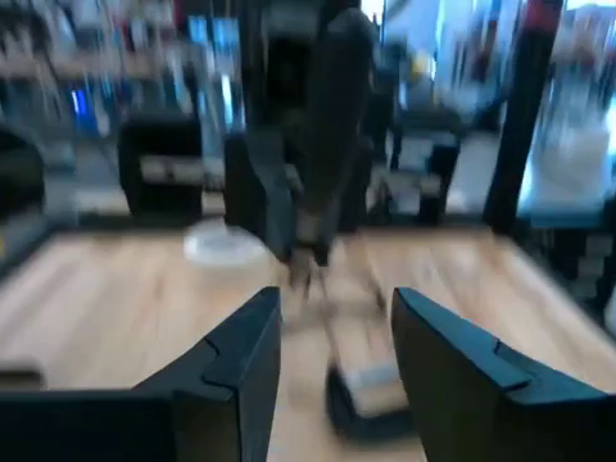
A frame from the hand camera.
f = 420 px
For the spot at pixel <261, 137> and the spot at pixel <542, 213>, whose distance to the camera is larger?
the spot at pixel <542, 213>

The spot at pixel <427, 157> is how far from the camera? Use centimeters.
25 cm

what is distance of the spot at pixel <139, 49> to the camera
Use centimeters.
189 cm

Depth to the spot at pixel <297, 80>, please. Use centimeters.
23 cm

